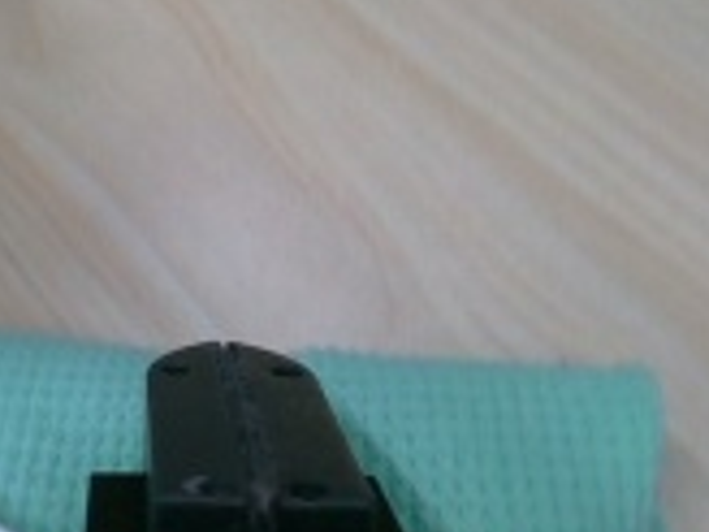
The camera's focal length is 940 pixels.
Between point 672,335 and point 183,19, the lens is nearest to point 672,335.
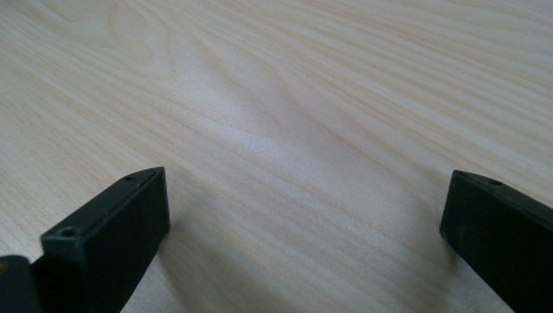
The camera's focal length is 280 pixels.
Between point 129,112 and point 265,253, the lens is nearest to point 265,253.
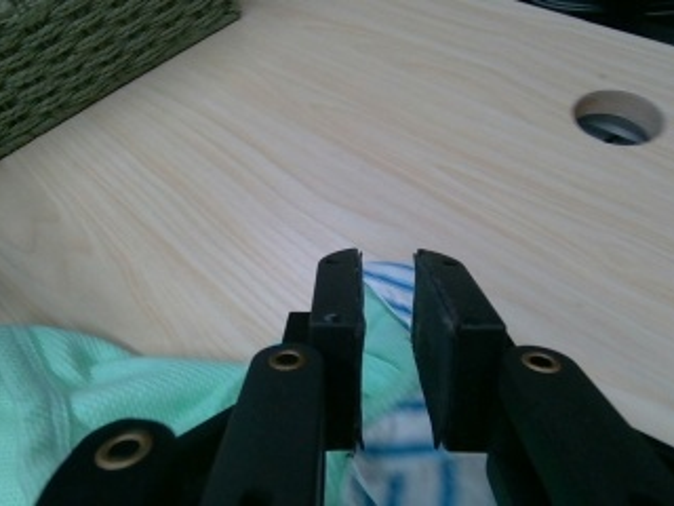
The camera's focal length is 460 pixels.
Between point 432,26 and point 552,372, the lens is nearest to point 552,372.
